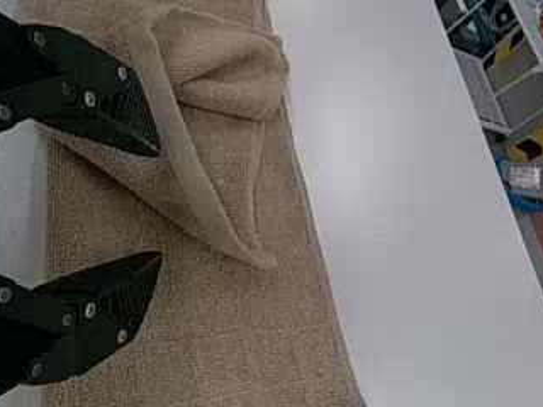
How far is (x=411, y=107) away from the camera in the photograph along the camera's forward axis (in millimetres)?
392

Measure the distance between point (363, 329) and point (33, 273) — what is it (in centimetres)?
20.3

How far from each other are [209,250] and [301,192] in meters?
0.084

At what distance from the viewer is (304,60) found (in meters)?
0.352

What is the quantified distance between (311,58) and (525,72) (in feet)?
7.348

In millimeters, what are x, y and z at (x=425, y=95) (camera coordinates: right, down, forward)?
(177, -124, 413)

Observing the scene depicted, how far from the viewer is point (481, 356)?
285 mm

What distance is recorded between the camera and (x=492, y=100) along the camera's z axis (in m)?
2.057

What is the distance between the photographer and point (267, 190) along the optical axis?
0.863 ft

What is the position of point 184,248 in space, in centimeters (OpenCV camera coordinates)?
(-5.2, 2.7, 22.3)

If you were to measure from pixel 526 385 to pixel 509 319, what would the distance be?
0.174ft

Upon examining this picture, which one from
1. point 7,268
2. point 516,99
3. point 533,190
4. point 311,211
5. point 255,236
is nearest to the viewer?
point 7,268

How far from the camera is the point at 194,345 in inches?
7.95

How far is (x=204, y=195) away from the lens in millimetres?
210

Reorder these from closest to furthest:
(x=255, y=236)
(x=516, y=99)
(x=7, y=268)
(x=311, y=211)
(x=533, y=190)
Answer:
(x=7, y=268) → (x=255, y=236) → (x=311, y=211) → (x=533, y=190) → (x=516, y=99)

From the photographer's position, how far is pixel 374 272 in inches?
10.96

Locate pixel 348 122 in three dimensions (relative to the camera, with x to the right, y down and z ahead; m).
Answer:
(0.072, -0.075, 0.340)

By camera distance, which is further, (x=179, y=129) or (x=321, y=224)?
(x=321, y=224)

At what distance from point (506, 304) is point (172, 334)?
294mm

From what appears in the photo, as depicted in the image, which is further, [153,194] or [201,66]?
[201,66]

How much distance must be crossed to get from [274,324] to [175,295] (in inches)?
2.40

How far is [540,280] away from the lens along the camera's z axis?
1676mm

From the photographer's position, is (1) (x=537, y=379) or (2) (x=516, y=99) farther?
(2) (x=516, y=99)
